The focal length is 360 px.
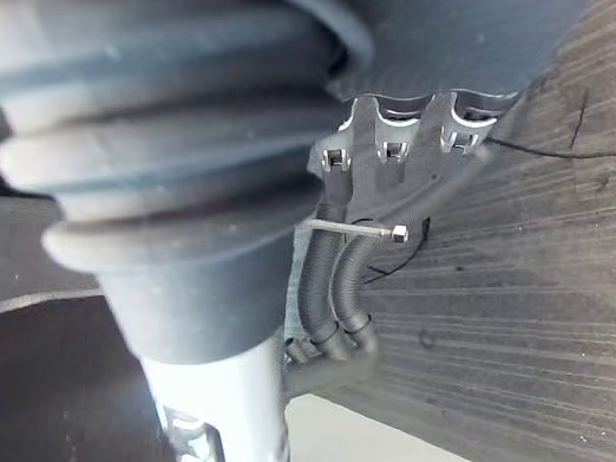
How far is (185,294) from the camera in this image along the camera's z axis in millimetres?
73

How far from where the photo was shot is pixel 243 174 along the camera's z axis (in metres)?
0.061

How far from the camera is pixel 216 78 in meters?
0.054

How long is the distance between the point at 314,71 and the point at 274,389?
86 mm

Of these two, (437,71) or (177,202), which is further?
(437,71)

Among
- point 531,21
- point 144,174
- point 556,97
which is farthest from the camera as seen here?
point 556,97

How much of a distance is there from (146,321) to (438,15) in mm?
89

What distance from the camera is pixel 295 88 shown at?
6.3 centimetres

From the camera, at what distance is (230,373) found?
0.093m

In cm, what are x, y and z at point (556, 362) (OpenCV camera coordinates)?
(42.7, 22.5, 60.4)

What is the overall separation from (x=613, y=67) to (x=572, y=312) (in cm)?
36.8

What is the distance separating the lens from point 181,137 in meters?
0.052

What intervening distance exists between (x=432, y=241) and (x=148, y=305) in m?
0.758

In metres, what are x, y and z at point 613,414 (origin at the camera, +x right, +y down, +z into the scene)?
(0.476, 0.286, 0.539)

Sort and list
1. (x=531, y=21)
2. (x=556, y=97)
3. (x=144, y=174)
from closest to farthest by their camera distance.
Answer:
1. (x=144, y=174)
2. (x=531, y=21)
3. (x=556, y=97)

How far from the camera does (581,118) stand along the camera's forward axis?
1.800 feet

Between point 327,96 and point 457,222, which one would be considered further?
point 457,222

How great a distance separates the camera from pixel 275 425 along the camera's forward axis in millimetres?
111

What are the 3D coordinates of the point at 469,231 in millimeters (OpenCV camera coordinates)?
(317, 1, 708)

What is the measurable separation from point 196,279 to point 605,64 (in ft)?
2.206

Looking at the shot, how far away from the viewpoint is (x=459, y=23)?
0.076m

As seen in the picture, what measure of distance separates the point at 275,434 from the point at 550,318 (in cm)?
66.1
